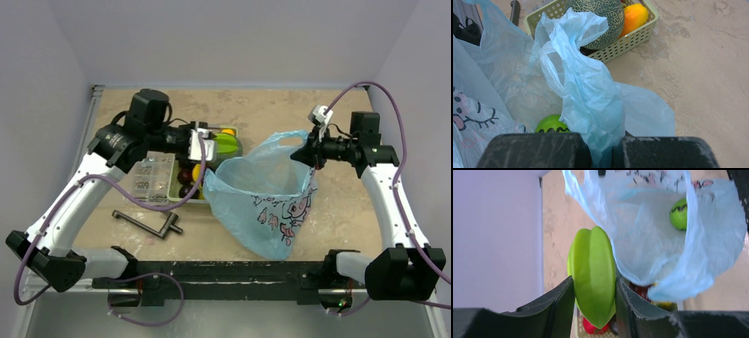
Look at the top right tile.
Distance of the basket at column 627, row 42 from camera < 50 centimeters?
yes
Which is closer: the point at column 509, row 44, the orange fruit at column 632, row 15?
point at column 509, row 44
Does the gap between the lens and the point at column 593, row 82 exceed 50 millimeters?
yes
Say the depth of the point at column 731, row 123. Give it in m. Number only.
0.321
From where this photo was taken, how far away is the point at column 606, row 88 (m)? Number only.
0.087
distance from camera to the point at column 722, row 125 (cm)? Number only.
32.3
